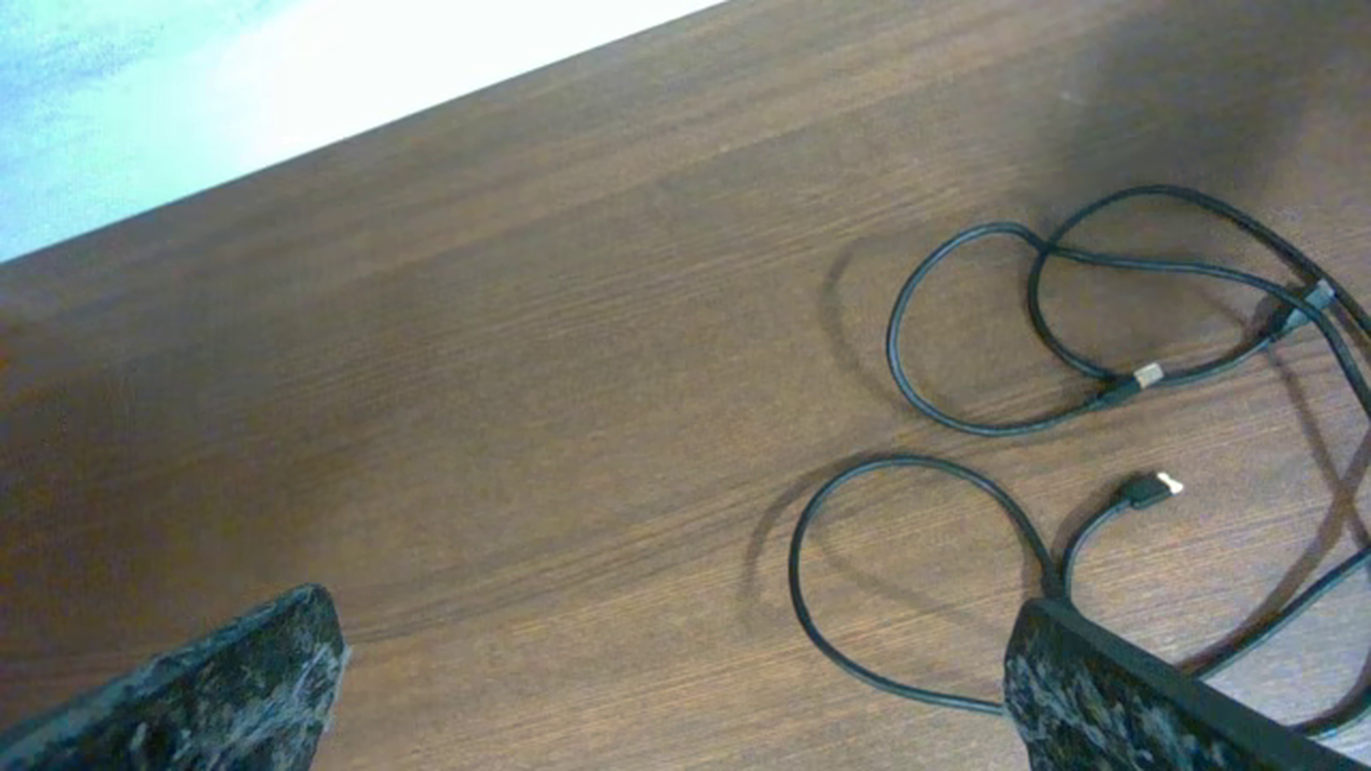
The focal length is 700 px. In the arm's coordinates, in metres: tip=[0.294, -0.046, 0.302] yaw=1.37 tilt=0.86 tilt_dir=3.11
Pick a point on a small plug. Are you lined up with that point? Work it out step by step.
Small plug: at (1149, 489)
Where the gripper would land, going straight down: (795, 661)
Offset right in the image: about 0.195 m
Offset up in the image: about 0.087 m
Image right, in the arm's axes = (cos(yaw), sin(yaw)) = (cos(1.37), sin(1.37)) = (0.199, 0.980)
Image up, in the arm's axes = (-sin(yaw), cos(yaw)) = (-0.980, 0.199)
Move = offset right * image right + offset up * image up = 0.195 * (0.199, 0.980) + 0.087 * (-0.980, 0.199) = (-0.046, 0.208) m
New position = tip + move = (0.294, -0.046) + (-0.046, 0.208) = (0.248, 0.162) m
Length of the move = sqrt((-0.046)^2 + 0.208^2) = 0.213 m
Lined up (within 0.02 m)? 0.213 >= 0.02, so no
